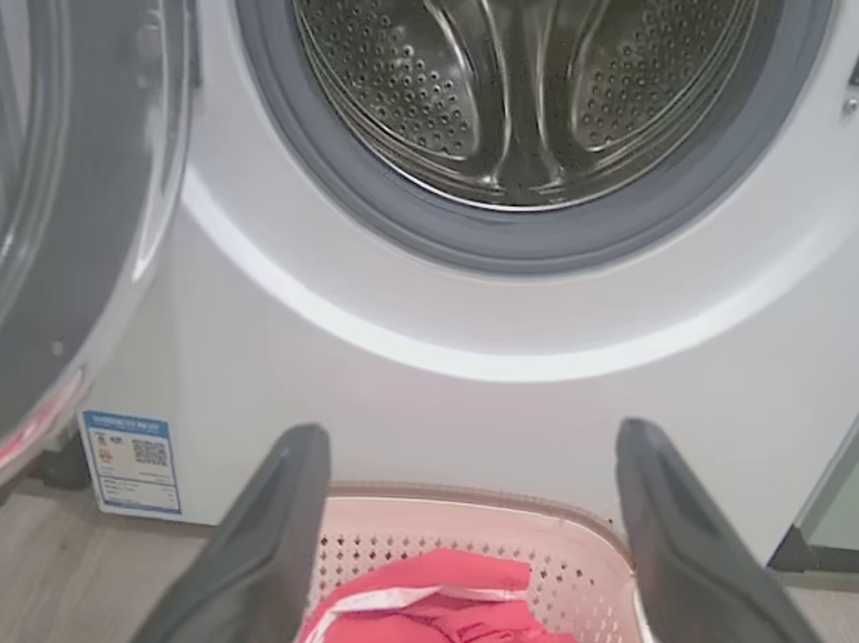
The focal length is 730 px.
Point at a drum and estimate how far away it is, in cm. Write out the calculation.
Pixel: (523, 21)
Edge pixels: (297, 25), (751, 25)
Size in the image = 751 - 297 = 454 px
True size: about 27.1 cm
Distance from the camera = focal length * true size / size in the image = 730 * 27.1 / 454 = 43.6 cm
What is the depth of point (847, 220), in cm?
47.9
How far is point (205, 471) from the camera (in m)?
0.625
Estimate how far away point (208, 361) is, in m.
0.553
